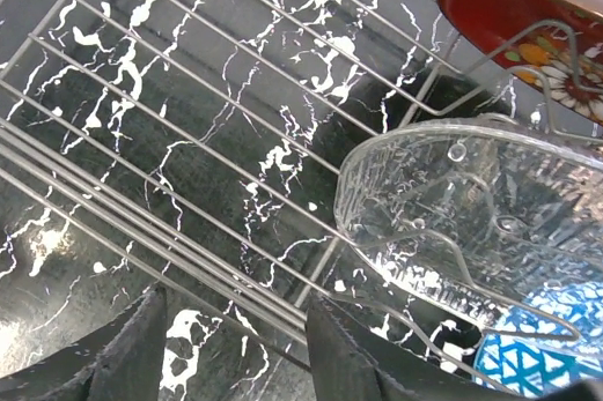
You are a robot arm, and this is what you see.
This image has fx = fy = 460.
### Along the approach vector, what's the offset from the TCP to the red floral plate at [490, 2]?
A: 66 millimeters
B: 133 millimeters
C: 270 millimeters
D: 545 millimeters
B

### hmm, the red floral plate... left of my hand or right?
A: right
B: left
A

